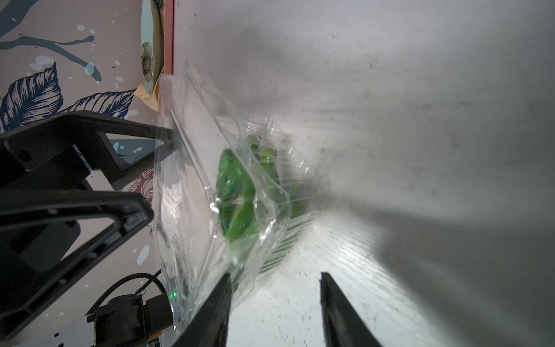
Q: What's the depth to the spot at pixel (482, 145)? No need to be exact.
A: Around 3 in.
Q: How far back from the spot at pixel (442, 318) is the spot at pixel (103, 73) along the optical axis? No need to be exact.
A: Around 16 in.
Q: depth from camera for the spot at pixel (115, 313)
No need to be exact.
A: Around 13 in.
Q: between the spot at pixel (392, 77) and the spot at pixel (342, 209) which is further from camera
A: The spot at pixel (342, 209).
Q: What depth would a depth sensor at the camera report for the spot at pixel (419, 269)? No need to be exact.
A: Around 3 in.
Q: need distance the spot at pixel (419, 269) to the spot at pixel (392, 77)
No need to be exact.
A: Around 3 in.
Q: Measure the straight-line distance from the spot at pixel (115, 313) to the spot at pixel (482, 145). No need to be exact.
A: Around 20 in.
